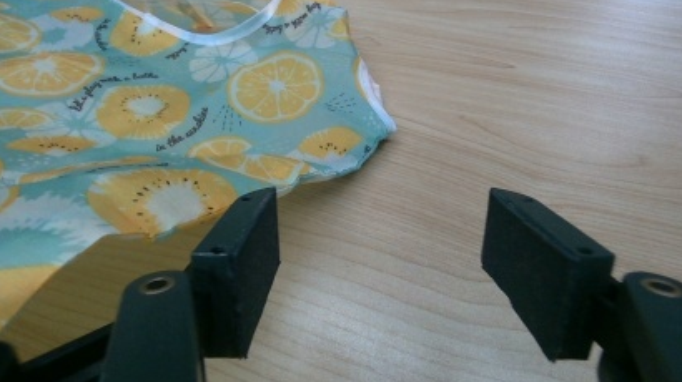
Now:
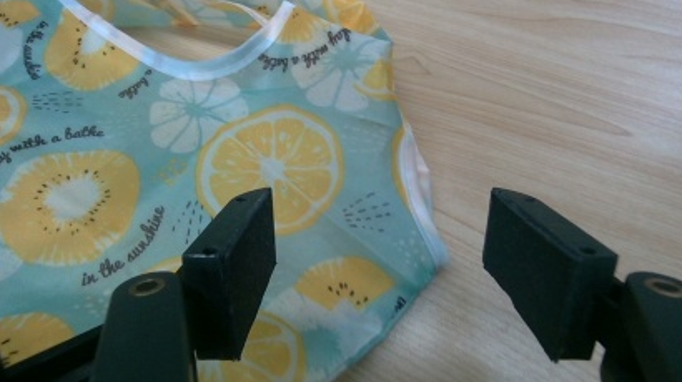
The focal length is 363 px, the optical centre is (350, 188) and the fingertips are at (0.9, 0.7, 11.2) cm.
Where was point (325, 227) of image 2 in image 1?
[315, 113]
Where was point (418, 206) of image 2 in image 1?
[373, 100]
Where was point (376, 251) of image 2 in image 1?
[349, 122]
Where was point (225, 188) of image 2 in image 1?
[246, 99]
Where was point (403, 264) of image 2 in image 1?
[367, 129]
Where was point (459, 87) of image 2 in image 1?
[401, 50]
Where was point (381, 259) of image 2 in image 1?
[353, 126]
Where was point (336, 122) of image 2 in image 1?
[316, 56]
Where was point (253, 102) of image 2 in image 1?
[261, 53]
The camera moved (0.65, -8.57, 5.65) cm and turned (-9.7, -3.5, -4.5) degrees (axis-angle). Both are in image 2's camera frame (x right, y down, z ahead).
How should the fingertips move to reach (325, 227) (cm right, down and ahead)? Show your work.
Match in image 1: (315, 113)
Lens distortion: small
Corrected for the turn = (315, 113) rotated by (9.7, 3.5, 4.5) degrees = (345, 45)
Parallax in y = 45 - 227 = -182 px
Pixels from centre = 45 - 188 = -143 px
Depth = (focal length × move down - pixels from centre × move ahead) / parallax = (363 × (-8.57) - (-143) × 5.65) / (-182) = (-3110.91 - (-807.95)) / (-182) = -2302.96 / (-182) = 12.7 cm
Right of the camera = (x - centre x) × depth / focal length = (325 - 350) × 12.7 / 363 = -0.9 cm
Down from the camera = (y - centre y) × depth / focal length = (227 - 188) × 12.7 / 363 = 1.4 cm
From the fingertips = (right, down, depth) - fingertips = (-0.9, 1.4, 12.7) - (0.9, 0.7, 11.2) = (-1.8, 0.7, 1.5) cm
Between the fingers? maybe
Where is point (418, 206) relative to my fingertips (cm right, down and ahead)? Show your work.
Match in image 1: (373, 100)
Lens distortion: small
Corrected for the turn = (373, 100) rotated by (9.7, 3.5, 4.5) degrees = (407, 34)
Parallax in y = 34 - 206 = -172 px
Pixels from centre = 34 - 188 = -154 px
Depth = (focal length × move down - pixels from centre × move ahead) / parallax = (363 × (-8.57) - (-154) × 5.65) / (-172) = (-3110.91 - (-870.1)) / (-172) = -2240.81 / (-172) = 13.0 cm
Right of the camera = (x - centre x) × depth / focal length = (418 - 350) × 13.0 / 363 = 2.4 cm
Down from the camera = (y - centre y) × depth / focal length = (206 - 188) × 13.0 / 363 = 0.6 cm
From the fingertips = (right, down, depth) - fingertips = (2.4, 0.6, 13.0) - (0.9, 0.7, 11.2) = (1.5, -0.1, 1.8) cm
Between the fingers? no
